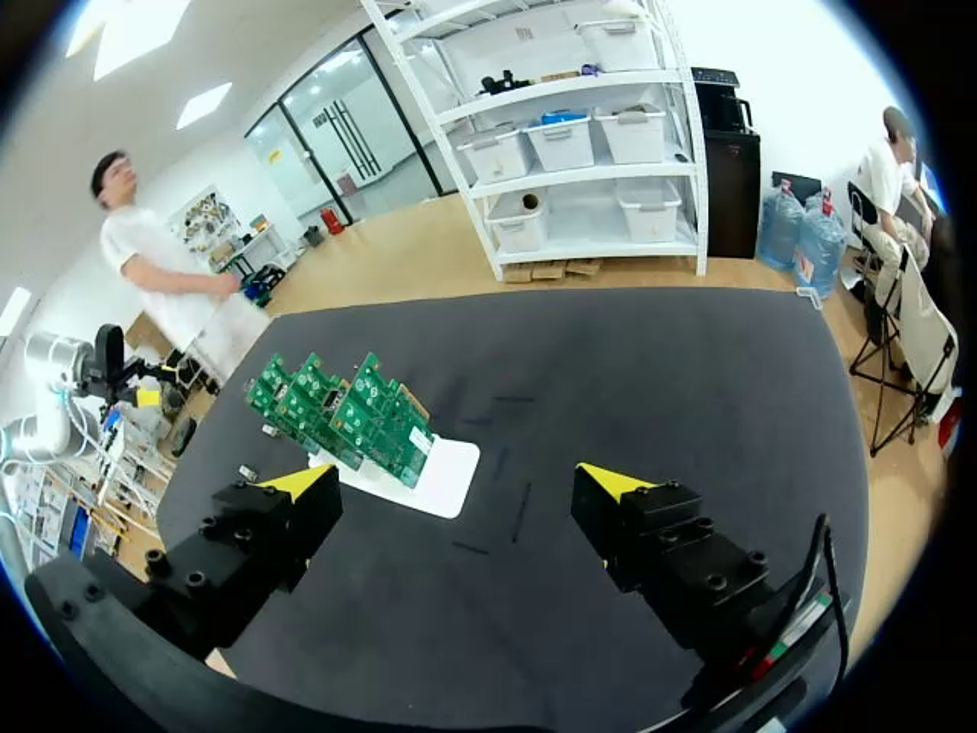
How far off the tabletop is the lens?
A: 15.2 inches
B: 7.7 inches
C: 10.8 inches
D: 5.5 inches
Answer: C: 10.8 inches
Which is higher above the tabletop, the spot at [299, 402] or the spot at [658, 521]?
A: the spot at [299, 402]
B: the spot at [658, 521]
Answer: B: the spot at [658, 521]
